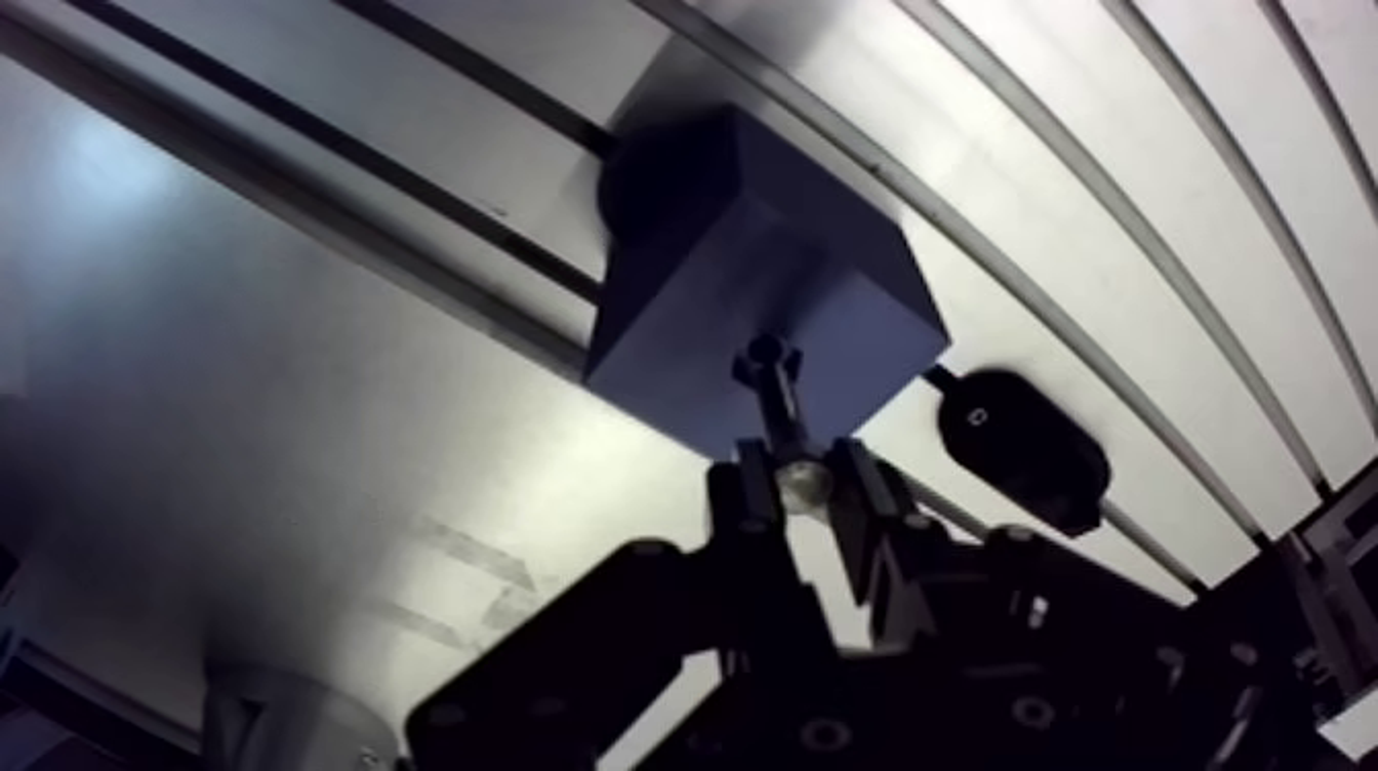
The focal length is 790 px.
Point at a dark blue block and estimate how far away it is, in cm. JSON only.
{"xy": [753, 255], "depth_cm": 19.4}
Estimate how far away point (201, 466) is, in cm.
33.9
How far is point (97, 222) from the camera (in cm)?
25.5
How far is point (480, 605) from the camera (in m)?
0.390
